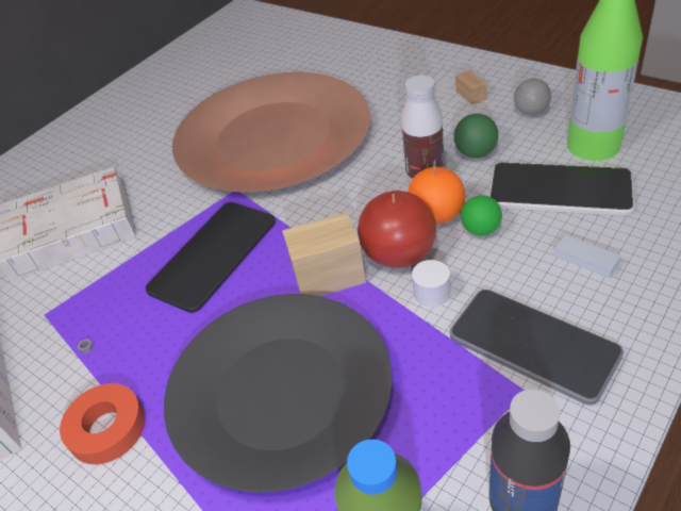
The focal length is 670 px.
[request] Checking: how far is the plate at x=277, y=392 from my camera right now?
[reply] 606 mm.
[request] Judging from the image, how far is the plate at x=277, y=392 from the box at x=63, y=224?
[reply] Looks like 349 mm.
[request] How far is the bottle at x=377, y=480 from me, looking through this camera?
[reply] About 405 mm.
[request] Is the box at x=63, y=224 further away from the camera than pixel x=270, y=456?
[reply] Yes
